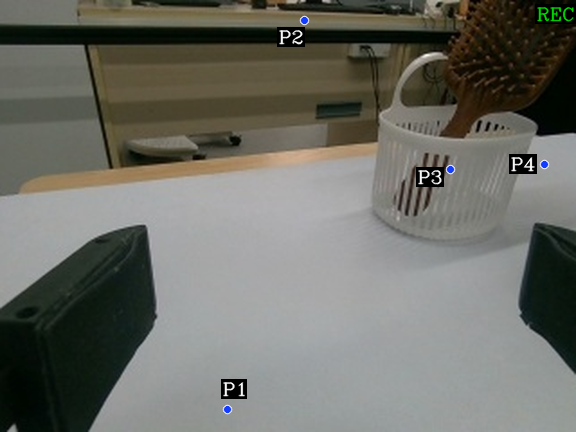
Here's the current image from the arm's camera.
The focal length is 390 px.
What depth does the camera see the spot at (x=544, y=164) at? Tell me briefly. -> Somewhere near 50.4 cm.
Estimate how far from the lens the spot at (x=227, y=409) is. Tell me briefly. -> Close to 19.5 cm.
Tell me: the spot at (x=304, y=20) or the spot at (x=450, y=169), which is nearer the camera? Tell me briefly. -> The spot at (x=450, y=169) is closer.
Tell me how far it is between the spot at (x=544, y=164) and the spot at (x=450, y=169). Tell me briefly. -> About 29.6 cm, straight-line.
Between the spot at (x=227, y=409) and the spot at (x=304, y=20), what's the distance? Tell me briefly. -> 142.7 cm
